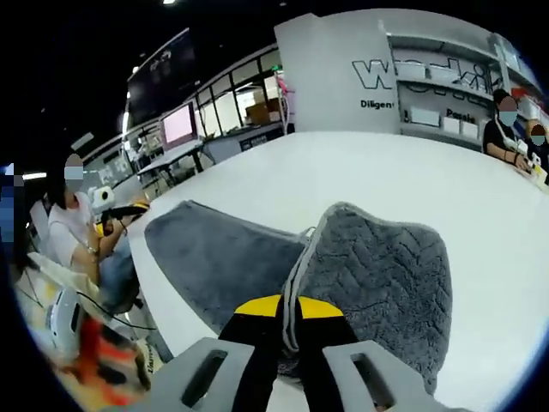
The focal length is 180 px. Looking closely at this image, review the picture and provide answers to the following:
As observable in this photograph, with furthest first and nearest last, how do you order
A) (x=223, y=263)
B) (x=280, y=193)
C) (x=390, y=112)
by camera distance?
(x=390, y=112) > (x=280, y=193) > (x=223, y=263)

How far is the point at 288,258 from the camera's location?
22.9 centimetres

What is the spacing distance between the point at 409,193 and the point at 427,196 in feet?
0.142

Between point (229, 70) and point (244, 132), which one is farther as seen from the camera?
point (229, 70)

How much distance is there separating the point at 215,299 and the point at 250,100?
458.0cm

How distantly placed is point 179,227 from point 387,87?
9.103ft

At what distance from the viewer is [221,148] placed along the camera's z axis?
8.005 feet

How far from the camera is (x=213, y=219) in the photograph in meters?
0.347

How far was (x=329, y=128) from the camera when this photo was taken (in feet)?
8.276

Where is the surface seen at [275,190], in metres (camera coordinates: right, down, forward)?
(-0.023, -0.059, 0.440)

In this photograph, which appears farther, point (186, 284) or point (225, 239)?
point (225, 239)

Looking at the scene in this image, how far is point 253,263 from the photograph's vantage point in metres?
0.231

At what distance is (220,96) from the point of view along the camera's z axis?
408.0 centimetres

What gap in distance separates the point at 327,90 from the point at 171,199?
2.619 metres

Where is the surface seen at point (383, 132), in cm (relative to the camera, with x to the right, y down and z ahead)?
(141.1, -118.4, 216.2)

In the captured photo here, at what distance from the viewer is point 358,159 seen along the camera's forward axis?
0.535 m

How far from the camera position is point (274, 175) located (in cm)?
53.2
